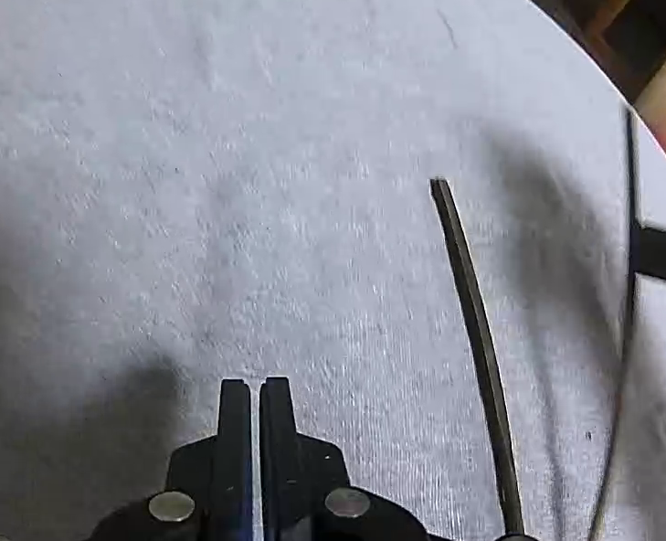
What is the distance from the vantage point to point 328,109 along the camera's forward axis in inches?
11.28

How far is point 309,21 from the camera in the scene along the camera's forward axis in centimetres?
32.5

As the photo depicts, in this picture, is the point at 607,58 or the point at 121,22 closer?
the point at 121,22

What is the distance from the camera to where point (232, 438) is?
0.097m

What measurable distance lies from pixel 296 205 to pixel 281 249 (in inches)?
1.04

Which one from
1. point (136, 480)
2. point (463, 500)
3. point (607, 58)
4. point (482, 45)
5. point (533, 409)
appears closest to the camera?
point (136, 480)

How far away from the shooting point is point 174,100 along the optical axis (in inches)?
9.47

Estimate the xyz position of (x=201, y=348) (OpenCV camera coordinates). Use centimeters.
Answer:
(-4.5, 2.7, 18.7)

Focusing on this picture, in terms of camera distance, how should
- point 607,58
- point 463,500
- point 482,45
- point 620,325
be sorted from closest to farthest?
point 463,500, point 620,325, point 482,45, point 607,58

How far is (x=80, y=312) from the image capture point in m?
0.173

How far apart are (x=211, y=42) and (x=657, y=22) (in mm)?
2355

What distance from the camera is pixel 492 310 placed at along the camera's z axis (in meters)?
0.264

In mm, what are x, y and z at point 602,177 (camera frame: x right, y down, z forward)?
(214, -69, 400)

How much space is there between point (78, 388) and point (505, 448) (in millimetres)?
170

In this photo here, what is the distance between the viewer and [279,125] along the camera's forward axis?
0.263 m

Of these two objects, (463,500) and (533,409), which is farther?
(533,409)

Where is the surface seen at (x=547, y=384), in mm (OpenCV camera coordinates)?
(106, 55, 257)

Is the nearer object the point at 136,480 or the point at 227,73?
the point at 136,480

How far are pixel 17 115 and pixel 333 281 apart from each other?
14.9 cm

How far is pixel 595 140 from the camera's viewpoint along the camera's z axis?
0.429m

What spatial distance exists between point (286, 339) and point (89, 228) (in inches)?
3.27

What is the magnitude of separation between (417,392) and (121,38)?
0.706ft

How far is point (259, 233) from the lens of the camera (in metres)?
0.224
